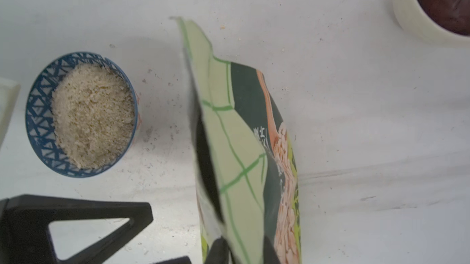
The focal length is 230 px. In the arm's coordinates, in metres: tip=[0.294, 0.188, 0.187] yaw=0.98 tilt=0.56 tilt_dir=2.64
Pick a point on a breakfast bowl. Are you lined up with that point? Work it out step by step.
Breakfast bowl: pixel (39, 114)
Going straight down, the gripper lands at: (244, 249)
Offset right in the picture: about -0.216 m
Offset up in the picture: about 0.066 m
Picture right, in the arm's axes = (cos(yaw), sin(yaw)) = (cos(0.98), sin(0.98)) = (0.557, 0.830)
Picture up, in the arm's axes = (-sin(yaw), cos(yaw)) = (-0.830, 0.557)
Move = offset right * picture right + offset up * picture up = -0.216 * (0.557, 0.830) + 0.066 * (-0.830, 0.557) = (-0.175, -0.143) m
Goal = tip + move = (0.294, 0.188) + (-0.175, -0.143) = (0.119, 0.045) m
Distance to move = sqrt((-0.175)^2 + (-0.143)^2) = 0.226 m
Lined up (within 0.02 m)? 0.226 >= 0.02, so no
